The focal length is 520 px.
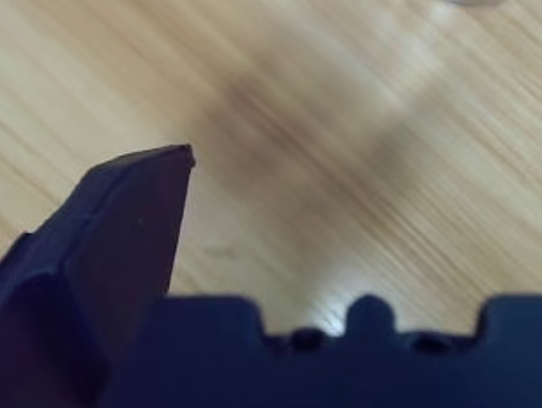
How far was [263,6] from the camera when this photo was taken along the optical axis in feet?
0.810

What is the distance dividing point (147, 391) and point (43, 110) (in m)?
0.218

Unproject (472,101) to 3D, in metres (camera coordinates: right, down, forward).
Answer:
(0.097, -0.050, 0.242)

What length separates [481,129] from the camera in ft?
0.791

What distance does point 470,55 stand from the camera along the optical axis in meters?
0.243

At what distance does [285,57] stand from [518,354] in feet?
0.703

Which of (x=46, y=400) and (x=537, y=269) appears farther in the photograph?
(x=537, y=269)

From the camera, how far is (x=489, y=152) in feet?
0.788

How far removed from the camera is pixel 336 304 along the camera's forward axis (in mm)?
238

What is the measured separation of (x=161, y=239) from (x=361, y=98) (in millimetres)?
157

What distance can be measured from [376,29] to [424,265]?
11.6 centimetres

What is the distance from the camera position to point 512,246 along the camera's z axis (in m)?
0.237

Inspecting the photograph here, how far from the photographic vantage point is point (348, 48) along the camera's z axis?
245 millimetres

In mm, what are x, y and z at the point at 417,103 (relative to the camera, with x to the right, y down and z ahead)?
(70, -48, 243)

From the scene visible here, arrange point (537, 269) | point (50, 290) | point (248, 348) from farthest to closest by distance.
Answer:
point (537, 269) → point (50, 290) → point (248, 348)

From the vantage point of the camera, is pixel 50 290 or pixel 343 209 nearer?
pixel 50 290

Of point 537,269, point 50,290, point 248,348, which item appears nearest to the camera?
point 248,348

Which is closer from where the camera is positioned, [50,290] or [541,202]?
[50,290]

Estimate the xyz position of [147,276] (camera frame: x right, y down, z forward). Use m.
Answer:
(-0.022, 0.013, 0.104)

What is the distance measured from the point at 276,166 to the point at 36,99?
10.6 cm

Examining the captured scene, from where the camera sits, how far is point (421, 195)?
0.786ft

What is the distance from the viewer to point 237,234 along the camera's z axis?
24.0 cm

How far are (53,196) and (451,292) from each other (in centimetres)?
17.9
